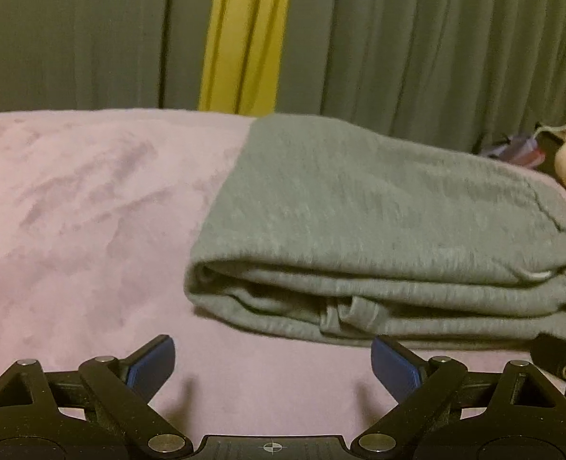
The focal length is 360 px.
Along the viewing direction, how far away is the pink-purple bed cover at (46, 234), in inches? 10.0
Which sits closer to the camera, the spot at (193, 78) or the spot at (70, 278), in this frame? spot at (70, 278)
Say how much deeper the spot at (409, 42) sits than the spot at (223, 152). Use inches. 23.5
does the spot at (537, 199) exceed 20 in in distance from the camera no
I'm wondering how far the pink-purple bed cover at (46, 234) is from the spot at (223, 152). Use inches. 8.4
